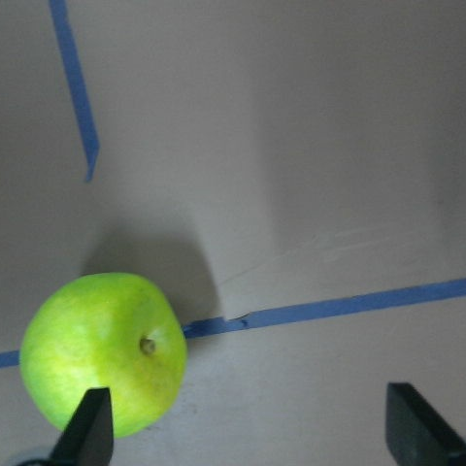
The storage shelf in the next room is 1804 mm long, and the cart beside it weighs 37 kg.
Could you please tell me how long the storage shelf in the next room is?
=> The storage shelf in the next room is 1804 mm long.
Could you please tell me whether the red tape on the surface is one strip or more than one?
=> The tape is actually blue rather than red, and there is more than one strip in view.
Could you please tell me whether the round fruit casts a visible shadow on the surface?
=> Yes, a soft shadow is visible on the surface beside the fruit.
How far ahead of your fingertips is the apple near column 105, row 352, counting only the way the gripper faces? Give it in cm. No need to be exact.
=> Roughly 6 cm
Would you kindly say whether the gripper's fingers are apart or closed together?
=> The gripper's fingers are apart.
